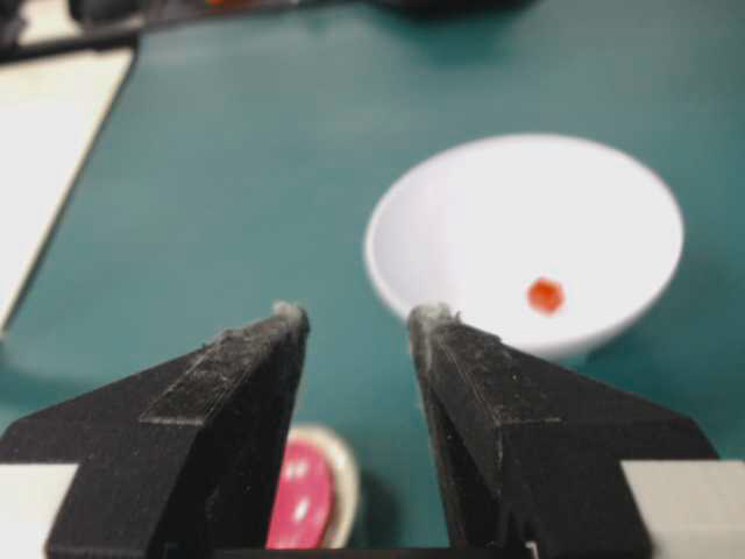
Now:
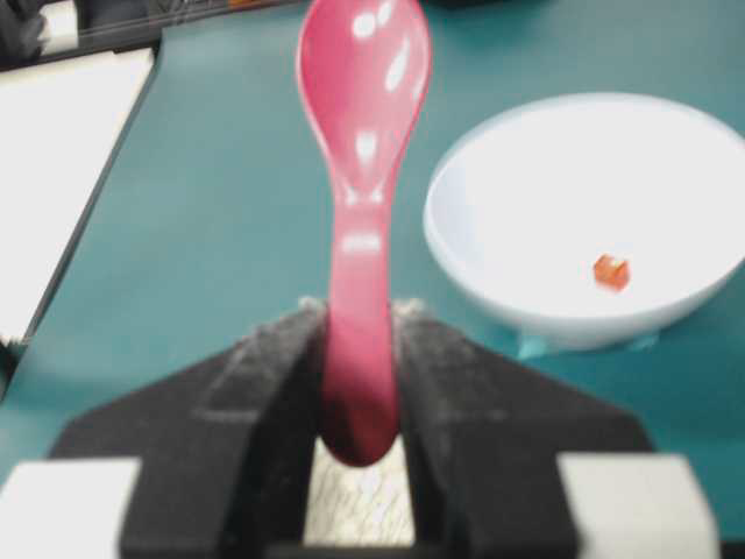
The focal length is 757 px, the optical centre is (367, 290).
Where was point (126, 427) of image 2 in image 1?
on the gripper
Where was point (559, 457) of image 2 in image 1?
on the gripper
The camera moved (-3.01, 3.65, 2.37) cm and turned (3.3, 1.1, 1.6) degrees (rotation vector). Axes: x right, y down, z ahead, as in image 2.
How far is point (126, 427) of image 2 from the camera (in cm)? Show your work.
Same point in image 1: it moves with the camera, so can't triangulate
Depth ≈ 8.8 cm
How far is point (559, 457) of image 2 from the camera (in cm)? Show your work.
Same point in image 1: it moves with the camera, so can't triangulate
Depth ≈ 8.1 cm
